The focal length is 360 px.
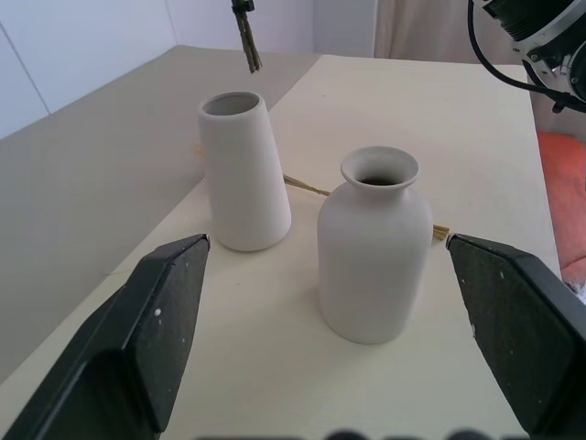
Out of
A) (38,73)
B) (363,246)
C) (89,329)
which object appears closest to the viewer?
(89,329)

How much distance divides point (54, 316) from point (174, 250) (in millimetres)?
323

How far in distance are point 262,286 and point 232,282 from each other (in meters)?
0.030

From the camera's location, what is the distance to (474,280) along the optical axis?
8.9cm

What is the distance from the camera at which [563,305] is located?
2.49 inches

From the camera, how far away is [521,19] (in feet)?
0.943

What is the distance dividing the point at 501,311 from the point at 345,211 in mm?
158

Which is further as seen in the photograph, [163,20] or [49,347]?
[163,20]

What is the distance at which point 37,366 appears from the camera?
29.1 centimetres

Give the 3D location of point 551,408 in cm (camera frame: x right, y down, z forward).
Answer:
(4.6, 3.4, 6.4)

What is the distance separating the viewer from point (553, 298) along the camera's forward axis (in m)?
0.065

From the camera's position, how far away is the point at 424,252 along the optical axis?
24.7 centimetres

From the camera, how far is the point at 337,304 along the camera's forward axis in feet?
0.895

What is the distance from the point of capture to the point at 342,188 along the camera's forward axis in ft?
0.781

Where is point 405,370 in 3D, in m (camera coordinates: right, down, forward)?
(0.082, 0.109, 0.263)

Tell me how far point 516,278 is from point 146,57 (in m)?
0.953

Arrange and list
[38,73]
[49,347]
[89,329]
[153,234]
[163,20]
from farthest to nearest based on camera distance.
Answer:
[163,20], [38,73], [153,234], [49,347], [89,329]

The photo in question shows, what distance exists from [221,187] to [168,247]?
25.1cm

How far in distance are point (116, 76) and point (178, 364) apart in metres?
0.867

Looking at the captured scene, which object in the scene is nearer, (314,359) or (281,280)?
(314,359)

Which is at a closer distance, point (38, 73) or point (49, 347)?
point (49, 347)

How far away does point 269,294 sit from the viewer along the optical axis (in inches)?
12.82

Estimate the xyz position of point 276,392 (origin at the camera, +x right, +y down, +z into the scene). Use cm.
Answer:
(-1.2, 12.3, 25.9)
